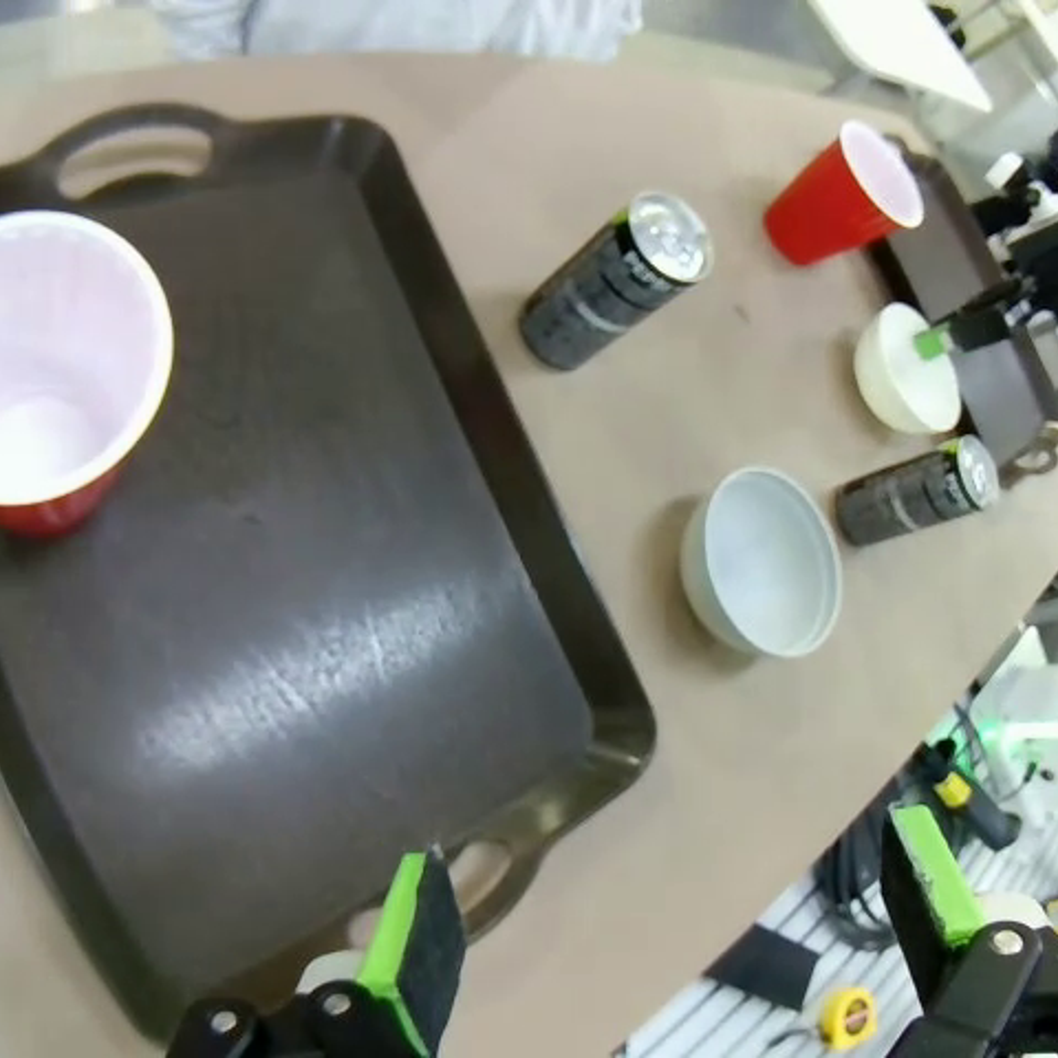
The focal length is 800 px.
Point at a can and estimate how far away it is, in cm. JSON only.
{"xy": [653, 252], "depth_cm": 36.0}
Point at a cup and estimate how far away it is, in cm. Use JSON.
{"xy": [858, 192], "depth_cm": 54.3}
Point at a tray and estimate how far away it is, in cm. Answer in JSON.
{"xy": [318, 651], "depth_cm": 32.7}
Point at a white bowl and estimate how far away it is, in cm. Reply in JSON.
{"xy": [759, 560], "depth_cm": 50.4}
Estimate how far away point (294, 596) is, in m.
0.33
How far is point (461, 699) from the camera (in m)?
0.36
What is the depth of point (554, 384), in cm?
44.9
